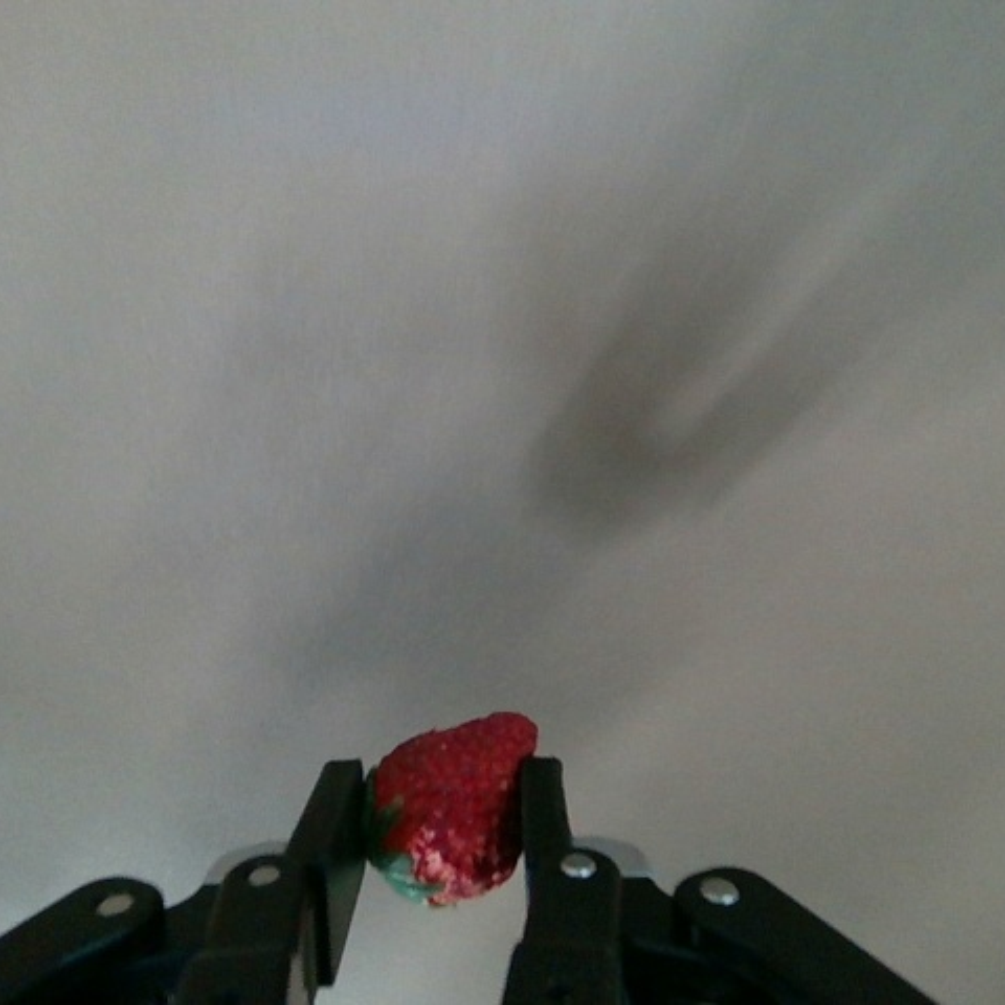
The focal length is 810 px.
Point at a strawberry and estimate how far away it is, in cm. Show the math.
Position in the image: (451, 805)
Edges: (451, 727), (451, 905)
Apparent size = 905 - 727 = 178 px
True size ≈ 3.2 cm
Distance from the camera = focal length · true size / apparent size = 810 · 3.2 / 178 = 14.6 cm
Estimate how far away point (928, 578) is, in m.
0.22
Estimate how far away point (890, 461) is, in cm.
20.2
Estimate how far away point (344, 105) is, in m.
0.17
